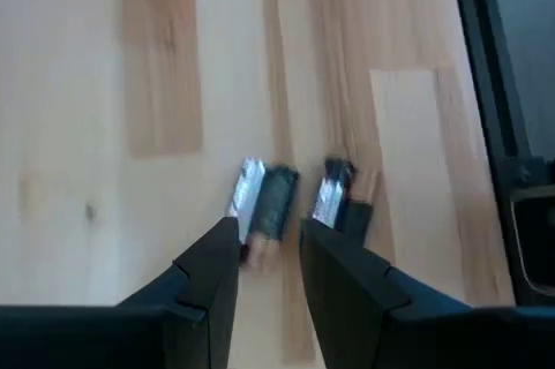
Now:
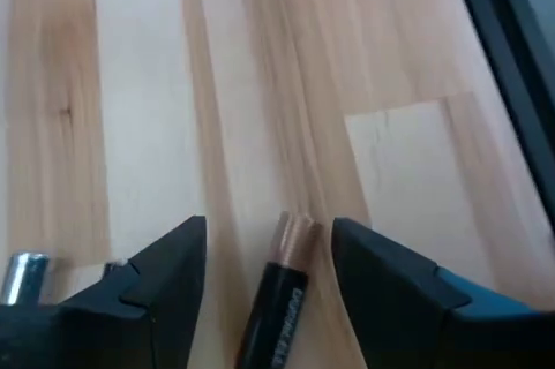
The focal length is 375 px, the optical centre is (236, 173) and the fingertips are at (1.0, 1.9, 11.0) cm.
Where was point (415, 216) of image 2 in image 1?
[409, 143]
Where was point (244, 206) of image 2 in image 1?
[299, 131]
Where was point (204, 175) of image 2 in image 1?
[272, 108]
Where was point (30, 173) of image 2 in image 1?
[143, 87]
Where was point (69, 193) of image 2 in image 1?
[173, 105]
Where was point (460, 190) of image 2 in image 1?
[438, 131]
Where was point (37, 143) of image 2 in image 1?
[148, 65]
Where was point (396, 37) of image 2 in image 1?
[409, 20]
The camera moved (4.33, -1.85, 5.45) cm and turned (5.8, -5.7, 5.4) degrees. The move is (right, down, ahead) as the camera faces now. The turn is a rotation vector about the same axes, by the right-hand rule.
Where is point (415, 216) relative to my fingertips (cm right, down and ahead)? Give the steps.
Match in image 1: (409, 143)
Lens distortion: small
With the camera's turn undone = (409, 143) rotated by (-5.8, 5.7, -5.4) degrees = (453, 162)
Disparity in y = 162 - 216 = -54 px
Pixels from centre = 162 - 173 = -11 px
Depth = (focal length * move down - pixels from centre * move ahead) / disparity = (375 * (-1.85) - (-11) * 5.45) / (-54) = (-693.75 - (-59.95)) / (-54) = -633.8 / (-54) = 11.7 cm
Right of the camera = (x - centre x) * depth / focal length = (415 - 236) * 11.7 / 375 = 5.6 cm
Down from the camera = (y - centre y) * depth / focal length = (216 - 173) * 11.7 / 375 = 1.3 cm
Offset = (right, down, depth) - fingertips = (5.6, 1.3, 11.7) - (1.0, 1.9, 11.0) = (4.6, -0.6, 0.7) cm
Between the fingers? maybe
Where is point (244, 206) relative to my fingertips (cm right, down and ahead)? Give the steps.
Match in image 1: (299, 131)
Lens distortion: small
With the camera's turn undone = (299, 131) rotated by (-5.8, 5.7, -5.4) degrees = (335, 161)
Disparity in x = 335 - 244 = 91 px
Pixels from centre = 335 - 236 = 99 px
Depth = (focal length * move right - pixels from centre * move ahead) / disparity = (375 * 4.33 - 99 * 5.45) / 91 = (1623.75 - 539.55) / 91 = 1084.2 / 91 = 11.9 cm
Right of the camera = (x - centre x) * depth / focal length = (244 - 236) * 11.9 / 375 = 0.3 cm
Down from the camera = (y - centre y) * depth / focal length = (206 - 173) * 11.9 / 375 = 1.0 cm
Offset = (right, down, depth) - fingertips = (0.3, 1.0, 11.9) - (1.0, 1.9, 11.0) = (-0.7, -0.9, 0.9) cm
Between the fingers? maybe
